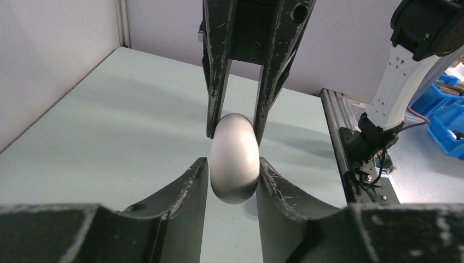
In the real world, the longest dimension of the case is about 4.8 cm.
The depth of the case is 11.3 cm.
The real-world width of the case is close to 2.7 cm.
